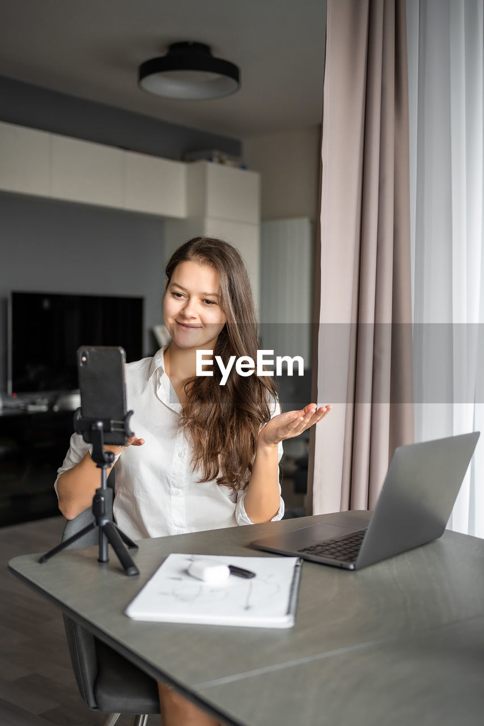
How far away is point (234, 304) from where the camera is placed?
159 centimetres

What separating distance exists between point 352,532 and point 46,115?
416 cm

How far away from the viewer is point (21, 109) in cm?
448

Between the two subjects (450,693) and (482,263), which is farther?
(482,263)

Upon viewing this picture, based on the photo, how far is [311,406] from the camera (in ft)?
3.78

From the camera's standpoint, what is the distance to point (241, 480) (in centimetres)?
152

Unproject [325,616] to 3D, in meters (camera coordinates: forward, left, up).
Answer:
(0.86, -0.10, -0.31)

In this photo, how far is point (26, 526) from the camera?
13.1ft

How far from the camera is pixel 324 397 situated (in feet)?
5.92

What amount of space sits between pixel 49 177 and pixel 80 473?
3.43m

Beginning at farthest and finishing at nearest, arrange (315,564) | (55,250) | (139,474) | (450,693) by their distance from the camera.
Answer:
1. (55,250)
2. (139,474)
3. (315,564)
4. (450,693)

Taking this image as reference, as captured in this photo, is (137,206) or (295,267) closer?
(137,206)

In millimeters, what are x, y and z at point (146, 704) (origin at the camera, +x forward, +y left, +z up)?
(1216, 166, -594)

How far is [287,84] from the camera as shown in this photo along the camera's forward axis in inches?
176

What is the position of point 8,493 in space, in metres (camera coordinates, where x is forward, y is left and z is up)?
(4.01, 1.34, -0.75)

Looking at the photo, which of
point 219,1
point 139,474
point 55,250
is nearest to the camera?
point 139,474

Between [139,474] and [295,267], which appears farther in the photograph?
[295,267]

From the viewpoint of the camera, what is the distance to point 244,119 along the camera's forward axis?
17.4 ft

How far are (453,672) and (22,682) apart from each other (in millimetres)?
1804

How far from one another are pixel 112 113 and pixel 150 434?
13.2 ft

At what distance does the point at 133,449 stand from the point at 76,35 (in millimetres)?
3012

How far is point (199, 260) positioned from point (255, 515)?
0.58 meters

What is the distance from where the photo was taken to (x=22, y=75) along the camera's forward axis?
14.4ft
